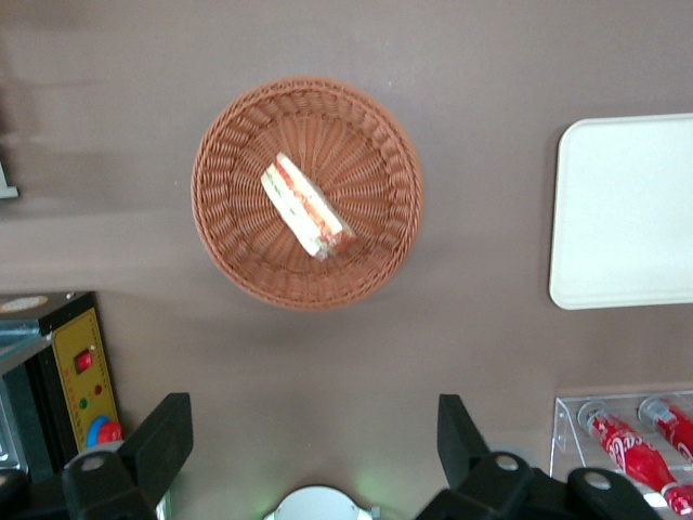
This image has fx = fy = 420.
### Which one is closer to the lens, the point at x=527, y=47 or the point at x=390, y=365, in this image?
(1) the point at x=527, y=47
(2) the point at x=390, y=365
1

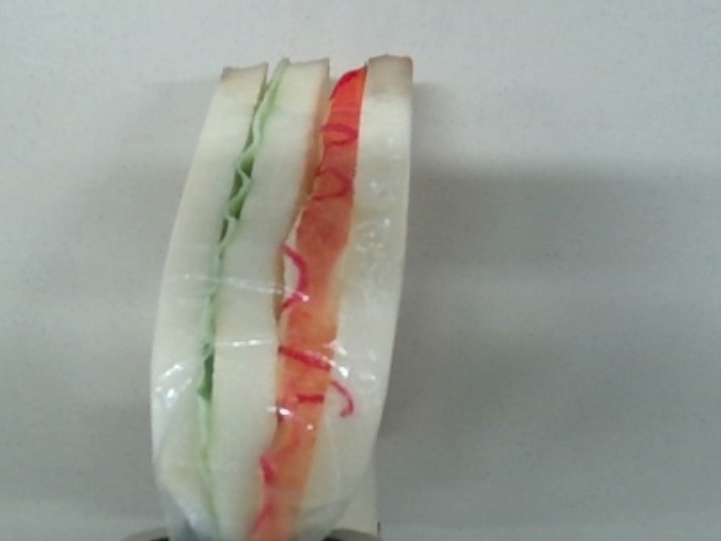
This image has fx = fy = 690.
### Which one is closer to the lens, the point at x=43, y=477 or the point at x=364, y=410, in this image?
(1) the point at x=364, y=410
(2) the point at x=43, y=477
1

